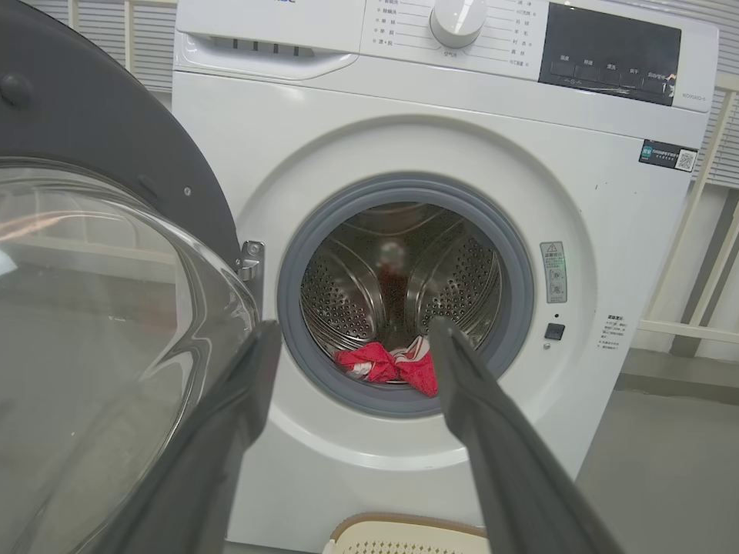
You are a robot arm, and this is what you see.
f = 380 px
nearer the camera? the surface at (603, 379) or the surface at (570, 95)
the surface at (570, 95)
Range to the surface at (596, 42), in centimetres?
41.2 centimeters
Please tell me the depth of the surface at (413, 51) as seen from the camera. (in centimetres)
41.3 centimeters
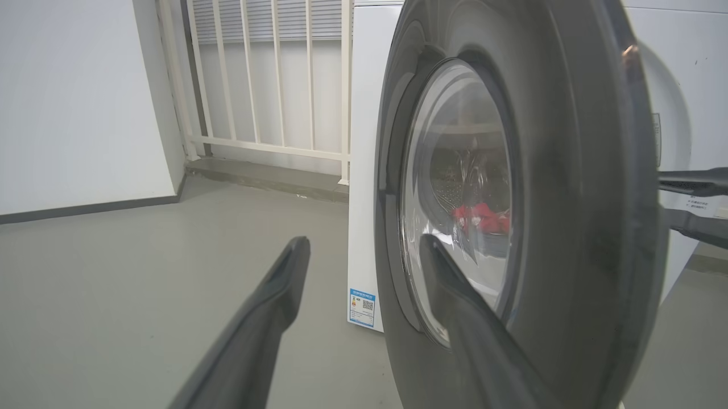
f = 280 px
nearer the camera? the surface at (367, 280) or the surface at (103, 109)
the surface at (367, 280)
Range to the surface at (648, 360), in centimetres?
66.3 centimeters
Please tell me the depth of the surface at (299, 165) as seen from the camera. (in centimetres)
177.6 centimeters
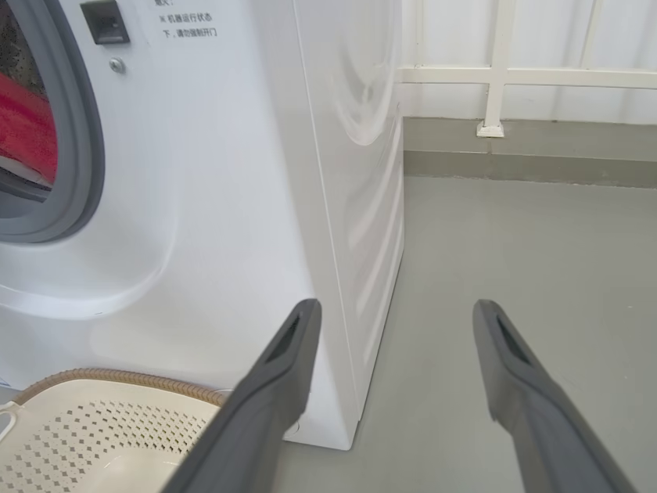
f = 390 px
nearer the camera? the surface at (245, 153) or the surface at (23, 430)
the surface at (245, 153)
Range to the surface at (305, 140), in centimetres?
26.2 centimeters
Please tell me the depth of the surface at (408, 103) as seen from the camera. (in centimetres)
120.5 centimeters
